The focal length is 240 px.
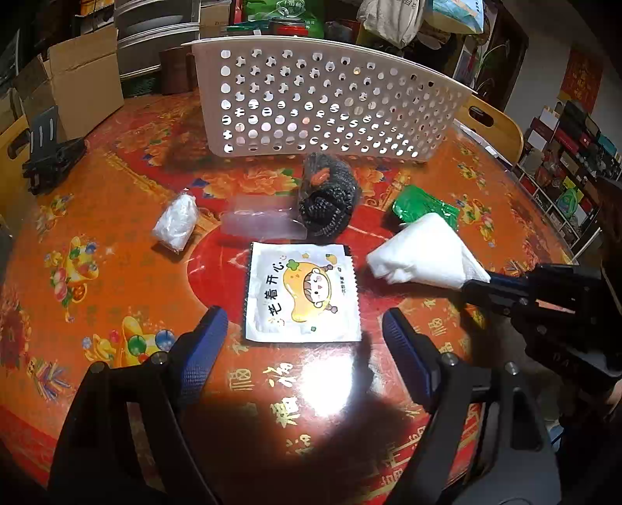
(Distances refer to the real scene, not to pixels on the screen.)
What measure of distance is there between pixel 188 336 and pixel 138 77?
0.638m

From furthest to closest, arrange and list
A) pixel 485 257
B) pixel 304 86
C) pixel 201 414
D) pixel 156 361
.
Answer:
pixel 485 257
pixel 304 86
pixel 201 414
pixel 156 361

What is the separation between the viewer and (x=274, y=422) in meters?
0.097

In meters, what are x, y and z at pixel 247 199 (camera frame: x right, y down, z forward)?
(-0.044, -0.034, 0.176)

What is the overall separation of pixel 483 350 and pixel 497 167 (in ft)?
1.447

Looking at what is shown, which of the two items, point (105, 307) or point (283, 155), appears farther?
point (283, 155)

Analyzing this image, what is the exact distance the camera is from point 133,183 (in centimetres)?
19.3

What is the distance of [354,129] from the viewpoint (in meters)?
0.209

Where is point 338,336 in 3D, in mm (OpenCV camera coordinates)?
(19, 50, 123)

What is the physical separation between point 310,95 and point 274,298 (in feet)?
0.525

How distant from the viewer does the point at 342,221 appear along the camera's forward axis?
5.94 inches

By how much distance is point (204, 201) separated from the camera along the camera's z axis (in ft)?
0.614

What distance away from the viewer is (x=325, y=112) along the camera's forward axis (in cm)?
18.8

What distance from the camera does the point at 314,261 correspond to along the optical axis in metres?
0.146

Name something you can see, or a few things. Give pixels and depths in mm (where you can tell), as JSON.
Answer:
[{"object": "cartoon sachet", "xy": [301, 293], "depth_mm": 133}, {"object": "clear plastic bag", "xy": [260, 221]}, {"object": "small white bagged wad", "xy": [177, 223], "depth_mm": 139}]

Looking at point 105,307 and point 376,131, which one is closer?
point 105,307

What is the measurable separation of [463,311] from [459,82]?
2465 millimetres

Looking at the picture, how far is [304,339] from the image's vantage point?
120 millimetres
